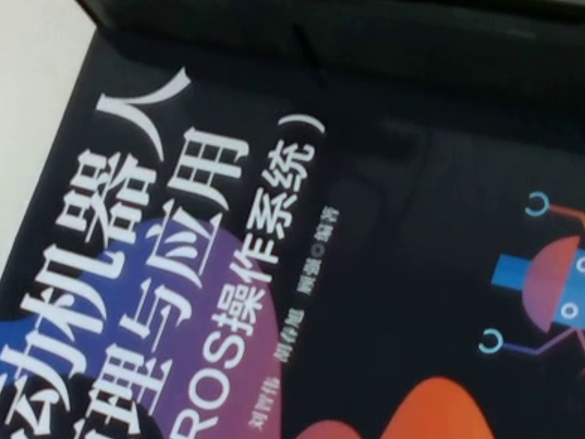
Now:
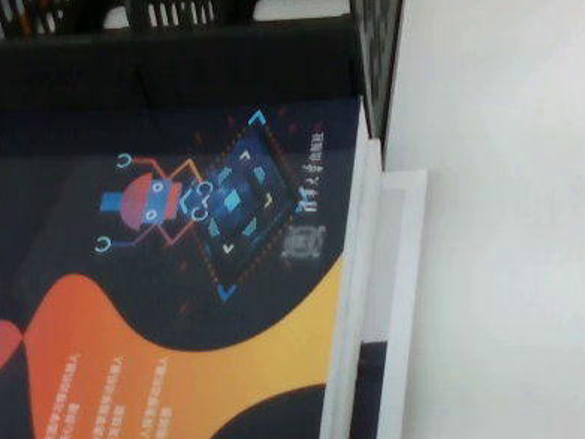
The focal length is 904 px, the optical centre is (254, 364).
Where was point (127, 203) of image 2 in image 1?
[535, 280]
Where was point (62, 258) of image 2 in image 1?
[430, 347]
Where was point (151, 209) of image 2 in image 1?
[571, 300]
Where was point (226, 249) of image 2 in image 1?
out of view
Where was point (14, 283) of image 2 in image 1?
[361, 371]
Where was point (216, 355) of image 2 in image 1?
out of view
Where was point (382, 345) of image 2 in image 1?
out of view
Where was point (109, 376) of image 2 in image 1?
out of view
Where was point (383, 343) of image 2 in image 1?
out of view
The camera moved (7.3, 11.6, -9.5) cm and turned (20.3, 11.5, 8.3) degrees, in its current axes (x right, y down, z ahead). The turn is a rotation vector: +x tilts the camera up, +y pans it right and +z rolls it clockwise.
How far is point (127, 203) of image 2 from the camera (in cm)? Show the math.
In image 1: (535, 280)
Lens distortion: small
Corrected for the turn = (535, 280) rotated by (-20.3, -11.5, -8.3) degrees = (357, 576)
Parallax in y = 576 − 203 = 373 px
Pixels from centre = 576 − 364 = 212 px
Depth = (focal length × move down − pixels from centre × move ahead) / parallax = (904 × 11.6 − 212 × (-9.5)) / 373 = (10486.4 − (-2014)) / 373 = 12500.4 / 373 = 33.5 cm
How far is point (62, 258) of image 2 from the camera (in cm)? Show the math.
In image 1: (430, 347)
Lens distortion: small
Corrected for the turn = (430, 347) rotated by (-20.3, -11.5, -8.3) degrees = (269, 663)
Parallax in y = 663 − 258 = 405 px
Pixels from centre = 663 − 364 = 299 px
Depth = (focal length × move down − pixels from centre × move ahead) / parallax = (904 × 11.6 − 299 × (-9.5)) / 405 = (10486.4 − (-2840.5)) / 405 = 13326.9 / 405 = 32.9 cm
